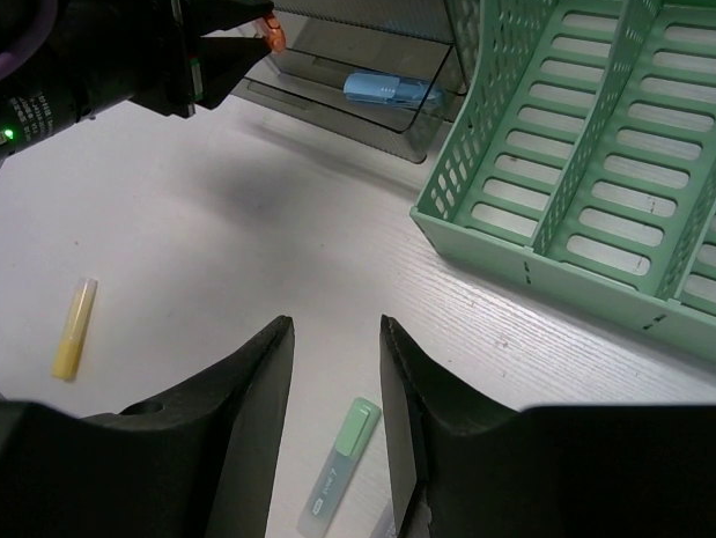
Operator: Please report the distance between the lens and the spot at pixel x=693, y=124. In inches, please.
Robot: 13.4 in
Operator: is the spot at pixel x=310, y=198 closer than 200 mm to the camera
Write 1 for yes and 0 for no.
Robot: 0
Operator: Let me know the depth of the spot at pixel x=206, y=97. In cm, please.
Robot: 30.6 cm
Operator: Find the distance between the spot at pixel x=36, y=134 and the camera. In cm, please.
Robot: 23.6 cm
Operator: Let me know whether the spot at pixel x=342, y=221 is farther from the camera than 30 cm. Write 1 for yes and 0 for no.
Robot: 1
